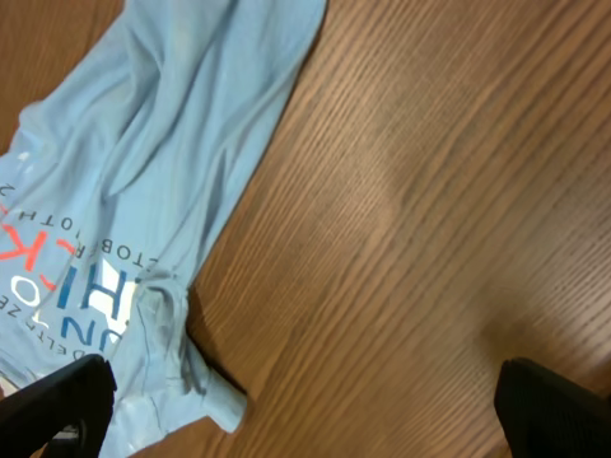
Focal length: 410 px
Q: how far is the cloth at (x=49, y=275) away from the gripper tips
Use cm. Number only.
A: 41.3
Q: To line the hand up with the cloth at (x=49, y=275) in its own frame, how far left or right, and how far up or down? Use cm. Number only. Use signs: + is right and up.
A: [-26.1, -14.6]
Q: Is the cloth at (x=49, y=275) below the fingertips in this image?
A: no
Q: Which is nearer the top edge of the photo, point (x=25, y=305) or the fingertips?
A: point (x=25, y=305)
